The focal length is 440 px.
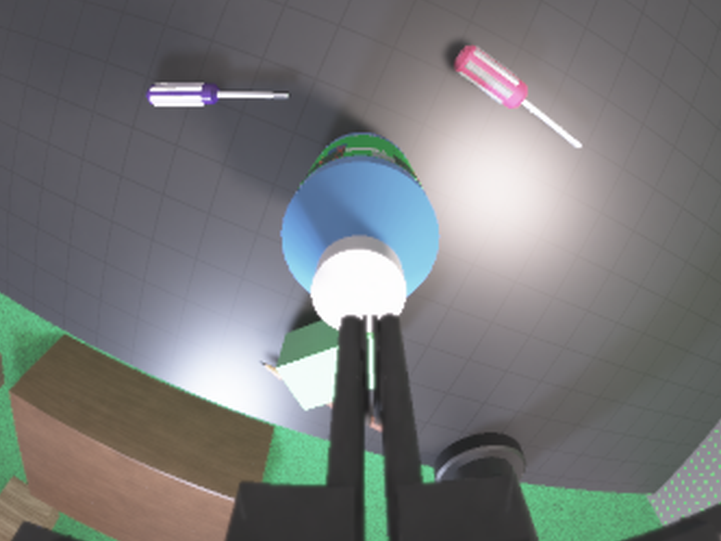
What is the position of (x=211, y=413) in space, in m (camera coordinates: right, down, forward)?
(-0.462, 0.453, 1.262)

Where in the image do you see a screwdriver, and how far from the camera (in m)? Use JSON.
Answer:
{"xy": [500, 83], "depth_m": 0.236}

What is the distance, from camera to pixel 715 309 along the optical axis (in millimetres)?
328

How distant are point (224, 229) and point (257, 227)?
2.4 centimetres

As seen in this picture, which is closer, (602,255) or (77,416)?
(602,255)

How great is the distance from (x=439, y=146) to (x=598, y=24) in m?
0.146

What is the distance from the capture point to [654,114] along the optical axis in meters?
0.257

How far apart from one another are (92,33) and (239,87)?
0.127 meters

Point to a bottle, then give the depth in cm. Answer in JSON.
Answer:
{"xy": [359, 211], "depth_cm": 15.5}

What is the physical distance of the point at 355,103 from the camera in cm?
26.2

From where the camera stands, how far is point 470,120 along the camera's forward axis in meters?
0.265

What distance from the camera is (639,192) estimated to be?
282 millimetres

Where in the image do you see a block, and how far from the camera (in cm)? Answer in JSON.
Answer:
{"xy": [313, 363], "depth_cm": 29.0}

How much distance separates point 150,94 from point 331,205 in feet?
0.581

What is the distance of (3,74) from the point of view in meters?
0.246

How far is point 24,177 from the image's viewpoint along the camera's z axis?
0.282m

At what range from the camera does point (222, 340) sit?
0.337 meters

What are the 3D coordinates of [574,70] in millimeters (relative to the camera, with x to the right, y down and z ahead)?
(145, -133, 248)
